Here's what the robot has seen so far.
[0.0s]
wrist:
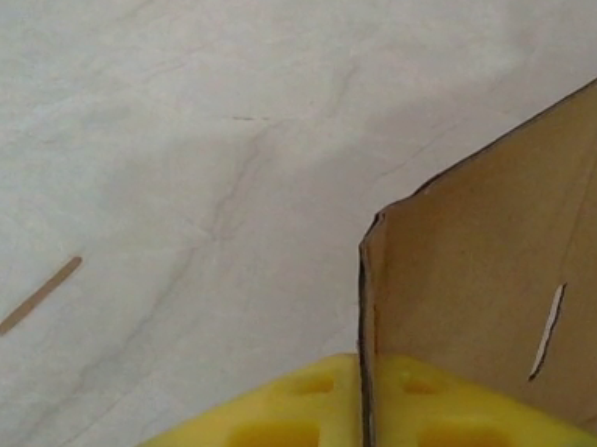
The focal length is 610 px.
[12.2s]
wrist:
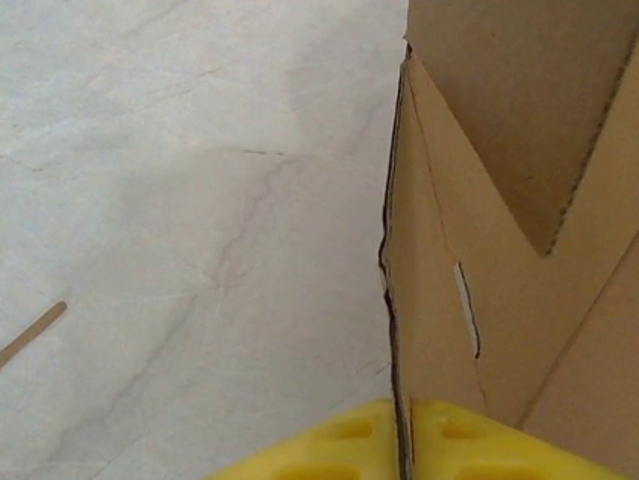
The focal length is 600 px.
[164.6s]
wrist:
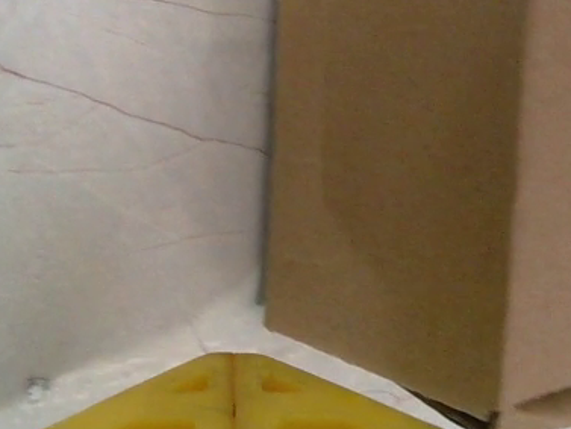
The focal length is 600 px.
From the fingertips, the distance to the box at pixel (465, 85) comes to 5.8 cm.
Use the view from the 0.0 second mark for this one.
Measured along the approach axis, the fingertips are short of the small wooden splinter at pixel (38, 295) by 12.5 cm.
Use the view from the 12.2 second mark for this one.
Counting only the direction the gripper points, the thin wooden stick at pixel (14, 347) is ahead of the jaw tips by 9.8 cm.
